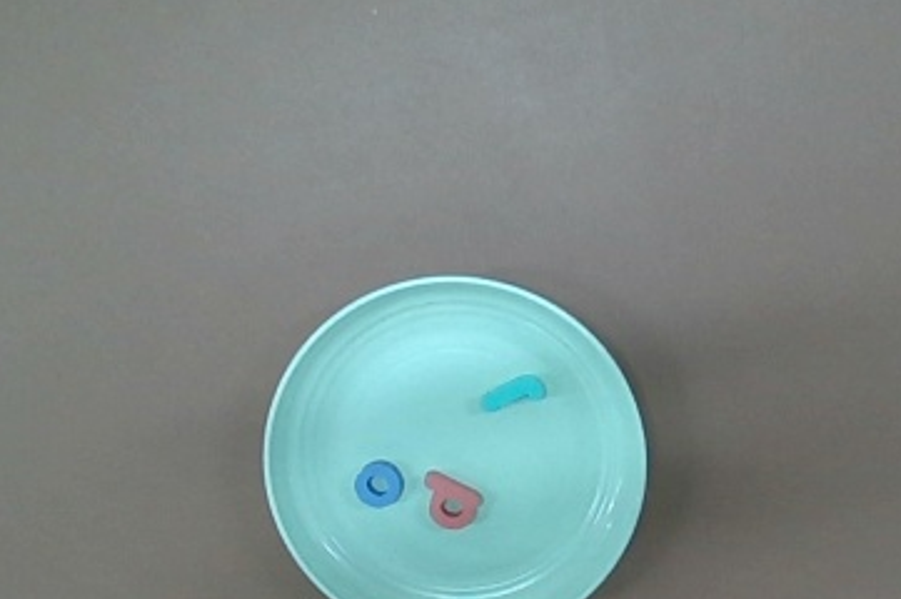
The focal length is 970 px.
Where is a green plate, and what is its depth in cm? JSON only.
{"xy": [462, 380], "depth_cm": 51.1}
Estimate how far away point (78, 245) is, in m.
0.500
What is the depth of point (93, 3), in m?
0.472
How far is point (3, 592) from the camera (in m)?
0.547
